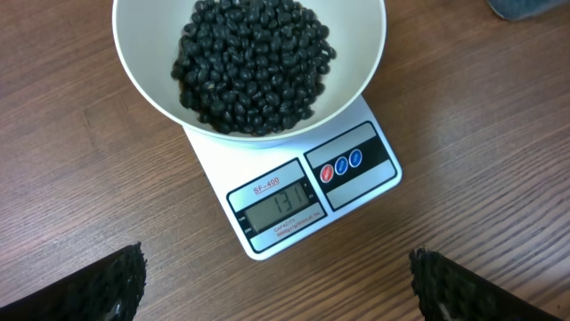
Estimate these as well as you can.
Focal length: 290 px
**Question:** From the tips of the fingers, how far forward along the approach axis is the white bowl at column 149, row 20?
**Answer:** Roughly 15.4 centimetres.

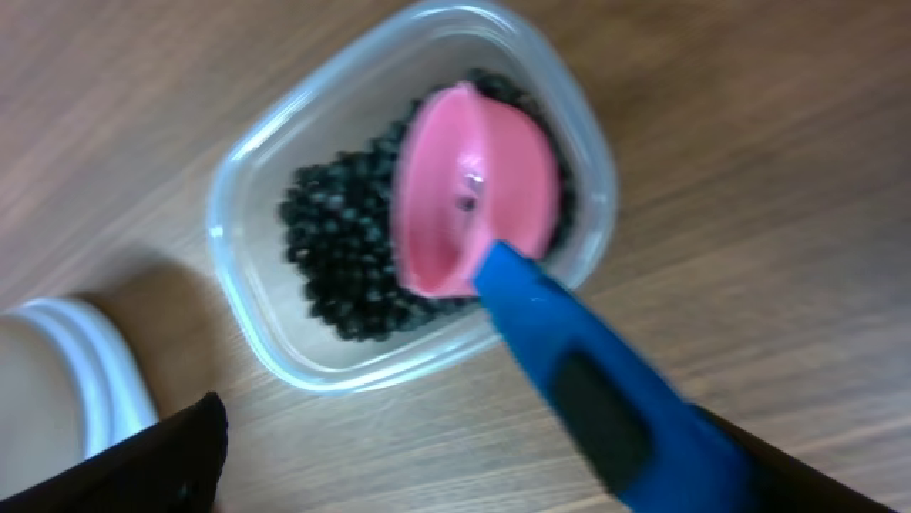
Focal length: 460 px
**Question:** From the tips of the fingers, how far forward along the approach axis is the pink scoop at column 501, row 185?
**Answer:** Roughly 9.1 centimetres.

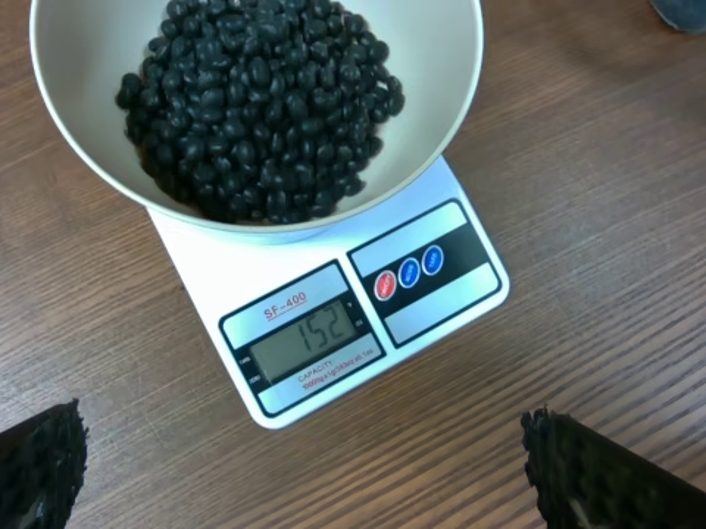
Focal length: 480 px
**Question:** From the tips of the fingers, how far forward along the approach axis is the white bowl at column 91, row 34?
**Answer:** Roughly 15.4 centimetres.

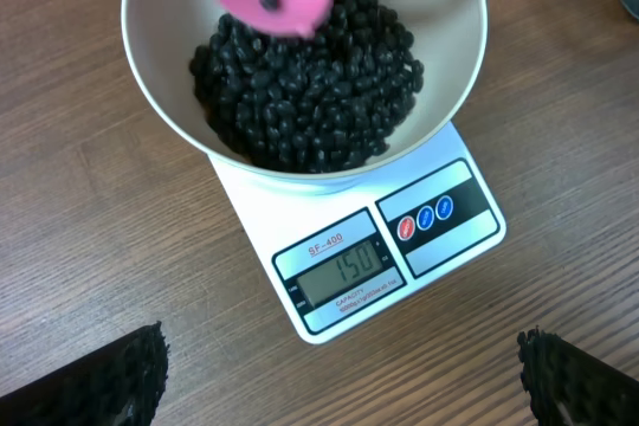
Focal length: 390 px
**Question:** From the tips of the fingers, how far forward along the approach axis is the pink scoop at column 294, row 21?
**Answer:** Roughly 12.8 centimetres.

